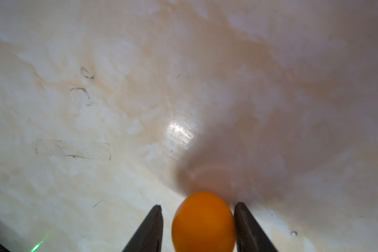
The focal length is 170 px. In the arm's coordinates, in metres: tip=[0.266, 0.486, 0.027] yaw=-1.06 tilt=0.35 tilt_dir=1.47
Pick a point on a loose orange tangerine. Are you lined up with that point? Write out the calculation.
Loose orange tangerine: pixel (204, 231)
Spot straight below the gripper: (197, 214)
Gap right in the picture ≈ 0.007 m
Gap up in the picture ≈ 0.005 m (measured parallel to the ground, though from here the point appears below the landing spot)
Picture right, in the arm's axes = (cos(yaw), sin(yaw)) = (cos(-1.06), sin(-1.06)) = (0.489, -0.872)
Picture up, in the arm's axes = (-sin(yaw), cos(yaw)) = (0.872, 0.489)
Move = gap right · picture right + gap up · picture up = 0.007 · (0.489, -0.872) + 0.005 · (0.872, 0.489) = (0.008, -0.004) m
Goal = tip + move = (0.266, 0.486) + (0.008, -0.004) = (0.274, 0.482) m
Length of the move = √(0.008² + (-0.004)²) = 0.009 m
Lined up (within 0.02 m)? 0.009 < 0.02, so yes
